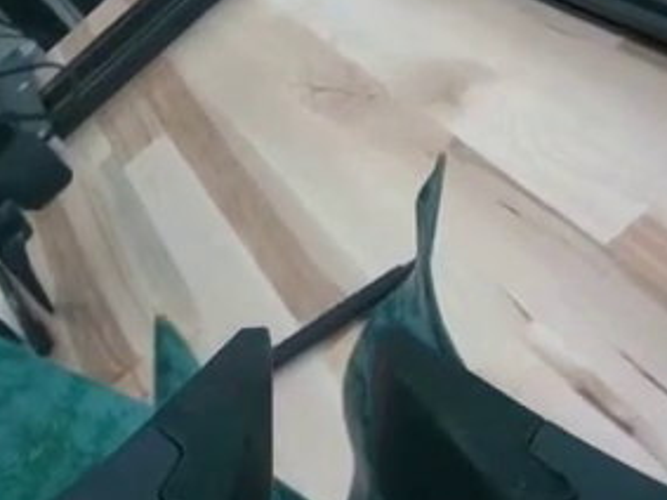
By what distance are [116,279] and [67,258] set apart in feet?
0.225

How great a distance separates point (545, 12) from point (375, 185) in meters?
0.141

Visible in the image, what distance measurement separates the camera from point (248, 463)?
0.255 feet

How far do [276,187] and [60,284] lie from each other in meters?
0.185

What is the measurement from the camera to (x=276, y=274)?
441 mm

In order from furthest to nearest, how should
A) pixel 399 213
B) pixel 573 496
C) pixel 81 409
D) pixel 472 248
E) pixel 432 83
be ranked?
pixel 432 83 → pixel 399 213 → pixel 472 248 → pixel 81 409 → pixel 573 496

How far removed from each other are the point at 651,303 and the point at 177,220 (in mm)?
304

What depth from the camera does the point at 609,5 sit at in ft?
1.364

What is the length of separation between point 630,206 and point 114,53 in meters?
0.484

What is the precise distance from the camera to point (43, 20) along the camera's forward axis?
40.46 inches

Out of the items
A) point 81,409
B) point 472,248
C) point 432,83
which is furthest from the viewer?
point 432,83

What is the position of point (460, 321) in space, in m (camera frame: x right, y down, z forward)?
(0.058, 0.033, 0.368)

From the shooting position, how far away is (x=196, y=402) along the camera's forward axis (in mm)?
80

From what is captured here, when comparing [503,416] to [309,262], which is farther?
[309,262]

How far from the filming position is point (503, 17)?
1.547 feet

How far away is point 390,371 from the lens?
0.097 meters

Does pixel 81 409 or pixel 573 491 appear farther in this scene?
pixel 81 409

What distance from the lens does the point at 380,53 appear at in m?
0.510

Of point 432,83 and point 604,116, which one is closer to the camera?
point 604,116

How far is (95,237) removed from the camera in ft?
1.816

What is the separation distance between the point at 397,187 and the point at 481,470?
0.366 metres

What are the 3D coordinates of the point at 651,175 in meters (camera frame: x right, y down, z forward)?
(0.143, -0.034, 0.364)

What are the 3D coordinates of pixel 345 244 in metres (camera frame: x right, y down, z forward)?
(0.005, -0.004, 0.429)
